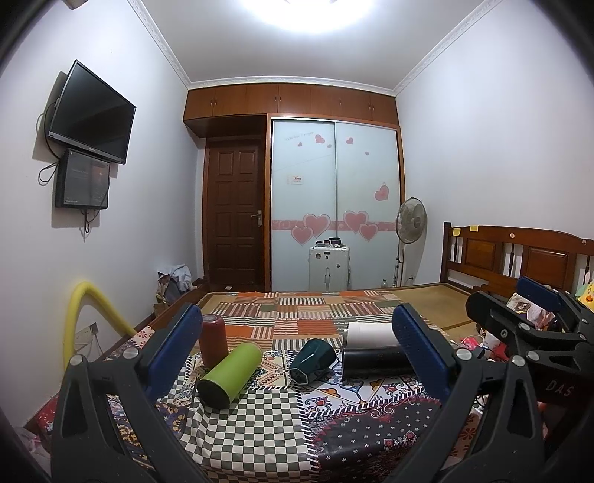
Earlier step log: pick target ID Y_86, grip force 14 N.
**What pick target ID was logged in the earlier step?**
Y_86

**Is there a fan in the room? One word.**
Yes

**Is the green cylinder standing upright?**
No, it's lying on its side.

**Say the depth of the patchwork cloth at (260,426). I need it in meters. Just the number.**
0.26

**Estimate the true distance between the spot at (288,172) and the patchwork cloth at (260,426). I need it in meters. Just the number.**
2.30

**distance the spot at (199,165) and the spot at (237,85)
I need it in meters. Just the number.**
1.21

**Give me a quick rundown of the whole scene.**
It's a bedroom with patterned cloths in the foreground holding several cylindrical items, including red, green, white and black ones. A screen is mounted on the left wall, and a brown door and sliding doors with pink hearts are at the back. Black gripper jaws with blue pads reach in from both sides.

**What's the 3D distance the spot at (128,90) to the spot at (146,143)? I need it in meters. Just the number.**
0.53

